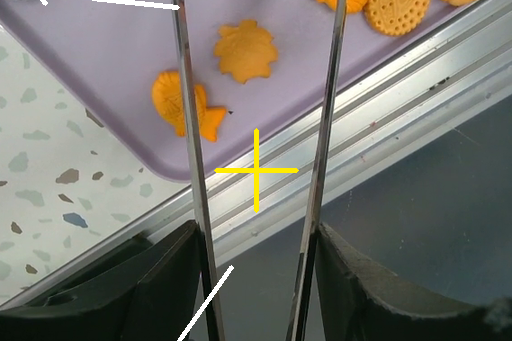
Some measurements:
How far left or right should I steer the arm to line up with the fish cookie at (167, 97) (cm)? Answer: left by 6.7 centimetres
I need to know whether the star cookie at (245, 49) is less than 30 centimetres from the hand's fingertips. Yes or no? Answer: yes
